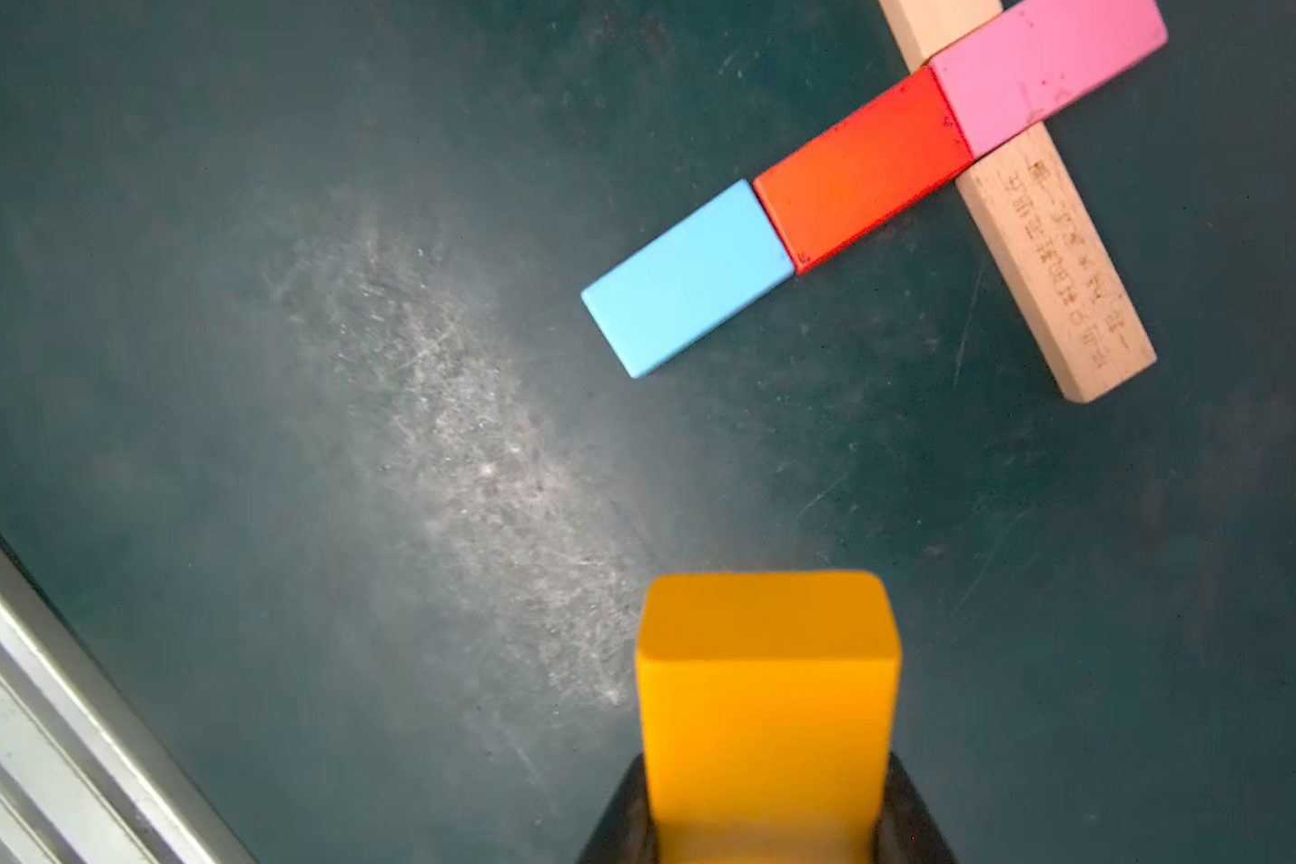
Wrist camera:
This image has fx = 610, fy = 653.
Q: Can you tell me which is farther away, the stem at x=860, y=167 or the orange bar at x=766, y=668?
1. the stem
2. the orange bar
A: 1.
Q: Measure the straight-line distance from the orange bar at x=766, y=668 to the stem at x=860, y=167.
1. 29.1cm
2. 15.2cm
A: 2.
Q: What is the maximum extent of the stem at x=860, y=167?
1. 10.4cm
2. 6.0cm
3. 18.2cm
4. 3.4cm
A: 2.
